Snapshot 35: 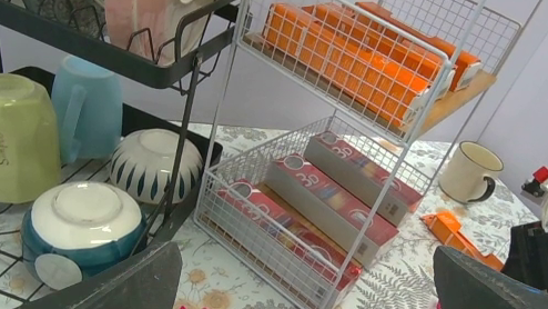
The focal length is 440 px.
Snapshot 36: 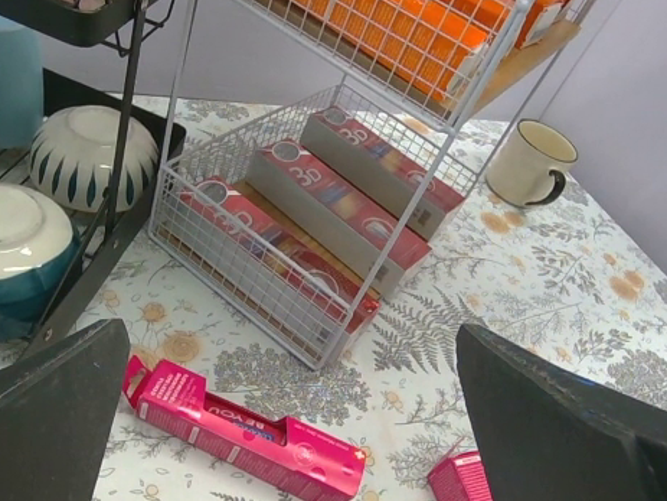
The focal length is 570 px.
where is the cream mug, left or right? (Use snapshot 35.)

right

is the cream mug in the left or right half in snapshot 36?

right

